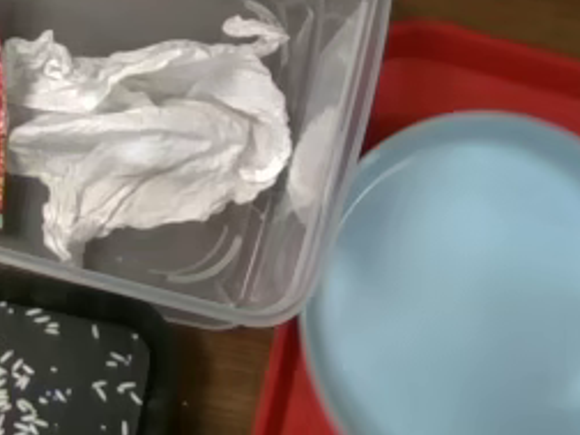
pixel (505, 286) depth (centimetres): 36.7
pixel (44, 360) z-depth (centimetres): 32.4
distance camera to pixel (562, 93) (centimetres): 39.5
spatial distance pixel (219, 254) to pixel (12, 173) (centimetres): 10.0
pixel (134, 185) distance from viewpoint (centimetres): 32.4
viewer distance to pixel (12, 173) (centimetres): 32.6
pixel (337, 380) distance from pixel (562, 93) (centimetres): 19.1
